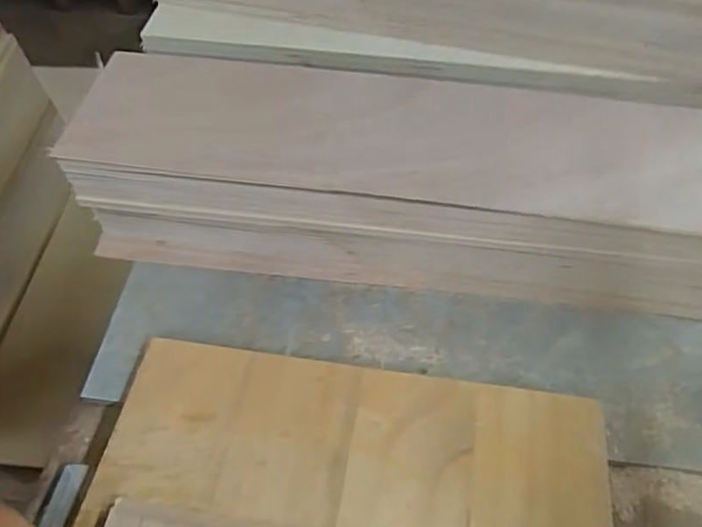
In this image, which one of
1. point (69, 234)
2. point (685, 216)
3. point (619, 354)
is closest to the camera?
point (685, 216)

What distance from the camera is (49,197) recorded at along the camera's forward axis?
0.656m

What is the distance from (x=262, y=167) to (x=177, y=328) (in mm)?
113

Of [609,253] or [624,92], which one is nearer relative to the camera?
[609,253]

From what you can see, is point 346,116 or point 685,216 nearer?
point 685,216

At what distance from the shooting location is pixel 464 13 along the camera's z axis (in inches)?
13.28

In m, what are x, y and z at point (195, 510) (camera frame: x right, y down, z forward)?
(-0.075, 0.119, 0.280)

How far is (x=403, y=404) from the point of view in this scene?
0.308 metres

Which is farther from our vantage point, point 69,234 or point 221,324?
point 69,234

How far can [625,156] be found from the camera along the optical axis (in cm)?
30.6

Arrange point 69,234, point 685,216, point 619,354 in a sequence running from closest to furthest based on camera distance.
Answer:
point 685,216, point 619,354, point 69,234

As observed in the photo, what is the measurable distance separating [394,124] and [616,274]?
150mm

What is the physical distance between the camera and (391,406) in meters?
0.307

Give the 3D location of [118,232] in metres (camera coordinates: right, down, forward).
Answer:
(-0.149, -0.020, 0.374)

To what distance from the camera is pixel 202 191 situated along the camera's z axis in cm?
32.2

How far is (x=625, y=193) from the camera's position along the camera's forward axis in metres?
0.293

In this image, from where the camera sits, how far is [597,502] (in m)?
0.272

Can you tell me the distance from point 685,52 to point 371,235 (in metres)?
0.198

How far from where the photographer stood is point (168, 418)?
0.308 metres

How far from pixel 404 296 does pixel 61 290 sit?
491mm

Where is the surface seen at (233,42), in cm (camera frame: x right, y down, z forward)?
(-7.6, -14.3, 37.5)

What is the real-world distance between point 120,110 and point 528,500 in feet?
1.010

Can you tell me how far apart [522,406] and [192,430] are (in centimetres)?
17.4
